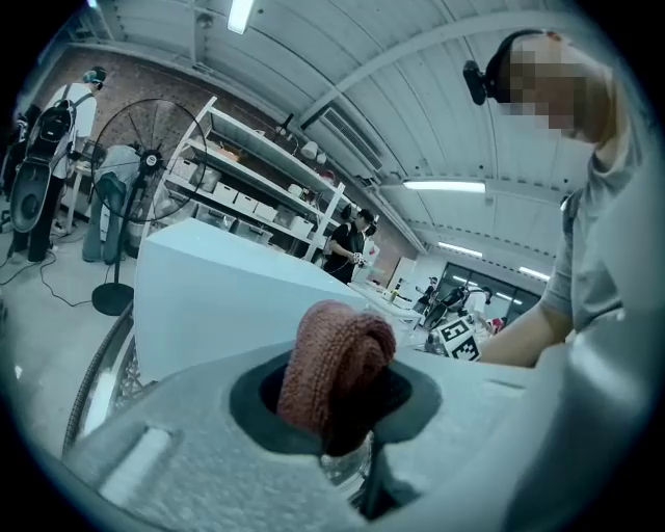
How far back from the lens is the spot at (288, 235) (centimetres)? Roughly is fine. That's 259 cm.
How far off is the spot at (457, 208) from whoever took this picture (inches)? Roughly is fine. Estimated at 104 in.
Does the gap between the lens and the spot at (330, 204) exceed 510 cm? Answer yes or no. no
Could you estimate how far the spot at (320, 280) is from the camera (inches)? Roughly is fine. I'd say 15 in.
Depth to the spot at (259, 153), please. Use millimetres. It's about 1833 mm away.
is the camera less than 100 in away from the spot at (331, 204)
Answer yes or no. yes
